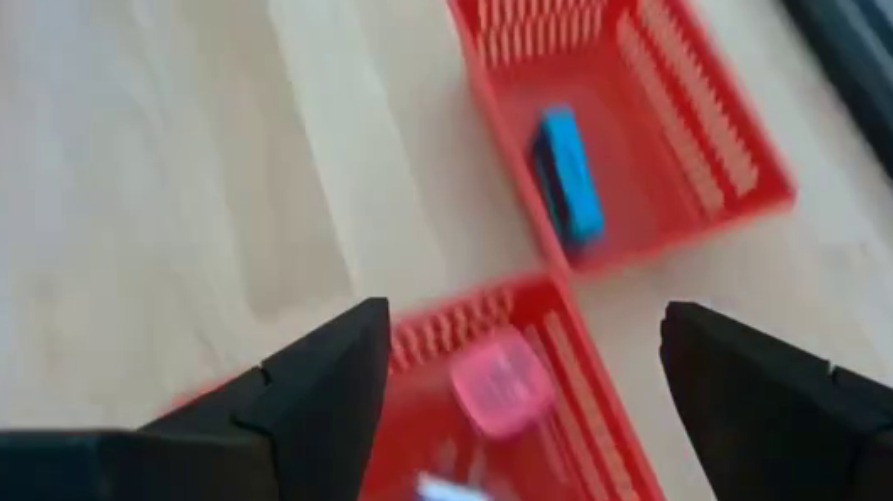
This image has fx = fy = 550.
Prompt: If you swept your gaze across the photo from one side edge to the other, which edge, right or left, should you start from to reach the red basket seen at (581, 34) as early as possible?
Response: right

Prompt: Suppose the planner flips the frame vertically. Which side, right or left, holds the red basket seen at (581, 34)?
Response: right

